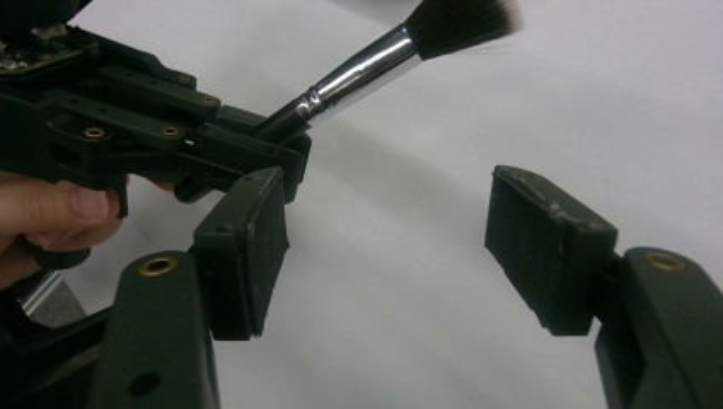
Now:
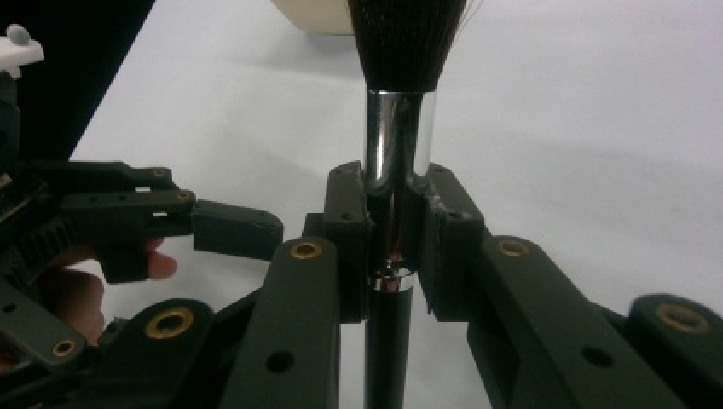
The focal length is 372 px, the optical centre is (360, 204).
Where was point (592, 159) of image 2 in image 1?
[561, 133]
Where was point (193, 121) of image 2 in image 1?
[223, 20]
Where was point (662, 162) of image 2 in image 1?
[608, 147]
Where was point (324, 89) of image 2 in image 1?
[360, 27]
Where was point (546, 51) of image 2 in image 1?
[550, 49]
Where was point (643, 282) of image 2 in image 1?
hidden
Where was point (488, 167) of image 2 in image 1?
[482, 121]
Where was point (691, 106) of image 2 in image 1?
[638, 114]
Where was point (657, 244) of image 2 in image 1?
[587, 200]
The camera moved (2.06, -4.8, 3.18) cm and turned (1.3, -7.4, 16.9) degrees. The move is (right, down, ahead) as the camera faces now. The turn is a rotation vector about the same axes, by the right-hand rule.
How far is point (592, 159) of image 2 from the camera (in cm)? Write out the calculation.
In image 1: (561, 133)
Lens distortion: small
With the camera's turn undone = (561, 133) rotated by (-1.3, 7.4, -16.9) degrees = (594, 70)
Disparity in y = 70 - 159 = -89 px
Pixels from centre = 70 - 204 = -134 px
Depth = (focal length * move down - pixels from centre * move ahead) / disparity = (372 * (-4.8) - (-134) * 3.18) / (-89) = (-1785.6 - (-426.12)) / (-89) = -1359.48 / (-89) = 15.3 cm
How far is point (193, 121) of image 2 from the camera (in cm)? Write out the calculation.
In image 1: (223, 20)
Lens distortion: small
With the camera's turn undone = (223, 20) rotated by (-1.3, 7.4, -16.9) degrees = (233, 76)
Disparity in y = 76 - 121 = -45 px
Pixels from centre = 76 - 204 = -128 px
Depth = (focal length * move down - pixels from centre * move ahead) / disparity = (372 * (-4.8) - (-128) * 3.18) / (-45) = (-1785.6 - (-407.04)) / (-45) = -1378.56 / (-45) = 30.6 cm
